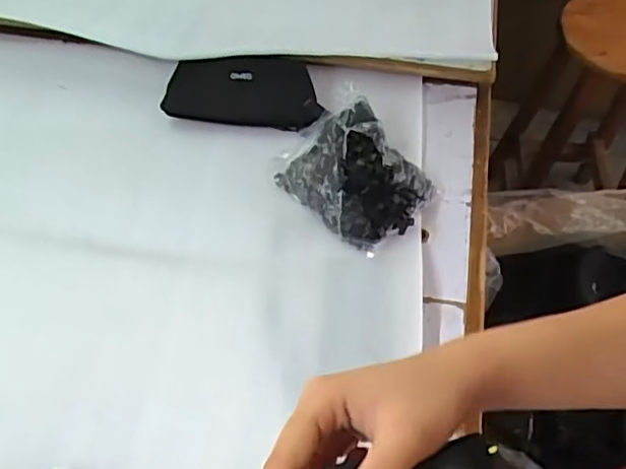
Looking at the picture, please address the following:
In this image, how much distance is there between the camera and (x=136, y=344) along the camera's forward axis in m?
0.583

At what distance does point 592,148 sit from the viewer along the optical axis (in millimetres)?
1508

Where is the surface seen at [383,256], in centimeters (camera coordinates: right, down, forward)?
(7.3, 2.3, 63.1)

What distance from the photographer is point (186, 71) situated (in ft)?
2.455

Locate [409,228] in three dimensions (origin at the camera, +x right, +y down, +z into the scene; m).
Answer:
(0.104, -0.006, 0.655)

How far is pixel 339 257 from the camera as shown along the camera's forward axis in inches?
24.89

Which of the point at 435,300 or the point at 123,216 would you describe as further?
the point at 123,216

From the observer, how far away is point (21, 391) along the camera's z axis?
1.871 feet

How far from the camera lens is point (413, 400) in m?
0.279

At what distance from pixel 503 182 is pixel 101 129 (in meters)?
1.119

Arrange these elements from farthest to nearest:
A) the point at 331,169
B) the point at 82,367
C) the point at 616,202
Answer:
the point at 616,202
the point at 331,169
the point at 82,367

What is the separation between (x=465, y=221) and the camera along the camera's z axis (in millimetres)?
691

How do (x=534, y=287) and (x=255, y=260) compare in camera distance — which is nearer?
(x=255, y=260)

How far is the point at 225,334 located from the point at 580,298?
2.020ft

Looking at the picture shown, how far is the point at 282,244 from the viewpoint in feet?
2.145

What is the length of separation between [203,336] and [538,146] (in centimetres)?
100.0

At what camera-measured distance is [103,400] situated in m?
0.570

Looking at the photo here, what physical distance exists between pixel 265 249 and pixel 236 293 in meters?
0.063

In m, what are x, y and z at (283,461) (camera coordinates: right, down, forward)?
(-0.013, 0.101, 0.268)

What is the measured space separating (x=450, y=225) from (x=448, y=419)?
423 mm

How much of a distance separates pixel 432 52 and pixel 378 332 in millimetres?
690

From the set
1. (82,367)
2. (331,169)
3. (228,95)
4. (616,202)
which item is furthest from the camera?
(616,202)

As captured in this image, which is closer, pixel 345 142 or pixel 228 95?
pixel 345 142
